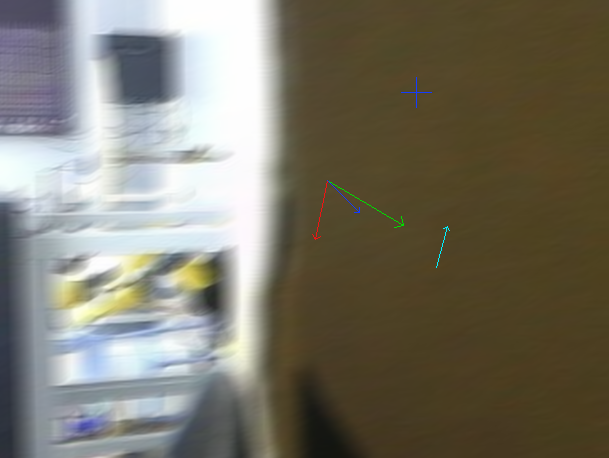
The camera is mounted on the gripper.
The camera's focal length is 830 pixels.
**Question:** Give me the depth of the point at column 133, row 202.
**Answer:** About 591 cm.

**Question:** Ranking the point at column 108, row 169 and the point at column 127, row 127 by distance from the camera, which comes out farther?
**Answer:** The point at column 127, row 127.

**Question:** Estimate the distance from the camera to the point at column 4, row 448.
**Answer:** About 164 cm.

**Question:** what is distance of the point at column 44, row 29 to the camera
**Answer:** About 604 cm.

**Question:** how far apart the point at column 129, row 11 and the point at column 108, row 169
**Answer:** About 321 cm.

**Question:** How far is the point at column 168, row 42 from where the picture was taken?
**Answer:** About 625 cm.

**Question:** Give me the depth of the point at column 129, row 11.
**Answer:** About 621 cm.

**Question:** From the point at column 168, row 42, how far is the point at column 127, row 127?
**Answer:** About 71 cm.

